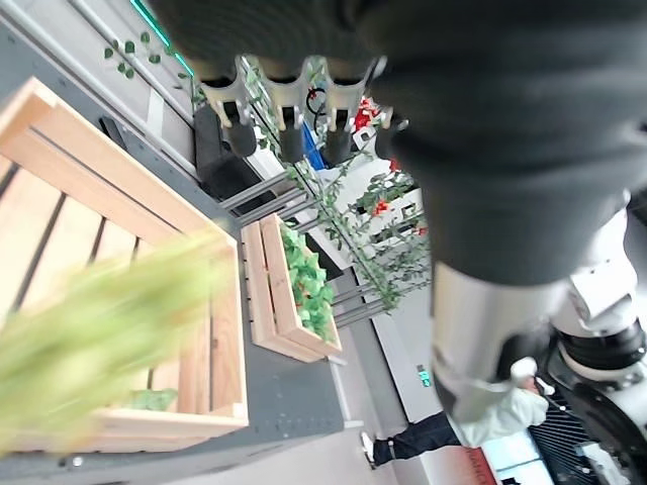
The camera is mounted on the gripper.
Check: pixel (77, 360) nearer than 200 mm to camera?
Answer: yes
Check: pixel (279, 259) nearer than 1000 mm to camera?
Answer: yes
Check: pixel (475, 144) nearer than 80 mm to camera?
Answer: yes
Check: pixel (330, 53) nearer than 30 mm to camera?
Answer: no
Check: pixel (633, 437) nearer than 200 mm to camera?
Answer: no
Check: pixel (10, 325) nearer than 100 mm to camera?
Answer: no
